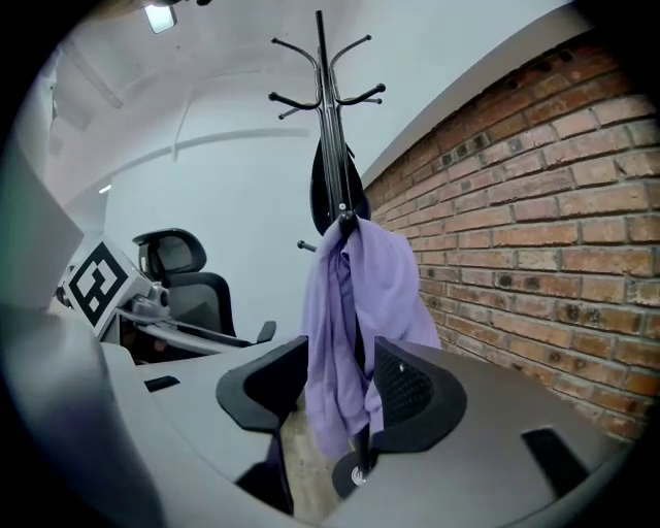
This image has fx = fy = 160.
hey which is further back, the coat rack seen at column 328, row 135 or point column 384, row 160
Use a full sentence. As for the coat rack seen at column 328, row 135 and point column 384, row 160, the farther away is point column 384, row 160.
camera to point column 452, row 266 distance pls
Report lengths in metres. No need to be exact. Use a full sentence. The depth at point column 452, row 266 is 0.47 metres.
Compare point column 237, row 269 with point column 438, row 176: which one is closer to the camera? Use a full sentence. For point column 237, row 269 versus point column 438, row 176, closer to the camera is point column 438, row 176.
Tell me how far it is between the coat rack seen at column 328, row 135 and point column 452, row 266. Report lengths in metres. No need to be exact. Use a full sentence. Taking depth into account, the coat rack seen at column 328, row 135 and point column 452, row 266 are 0.54 metres apart.
Check whether point column 439, row 290 lies at a greater depth than point column 231, row 166. (yes/no) no
does point column 230, row 251 exceed 0.45 metres in distance from the camera
(yes/no) yes
How long would a straight line from point column 439, row 290 to point column 384, row 160 be (metres)? No need to be exact. Use a full sentence. The estimated distance from point column 384, row 160 to point column 439, row 290 is 0.60 metres.
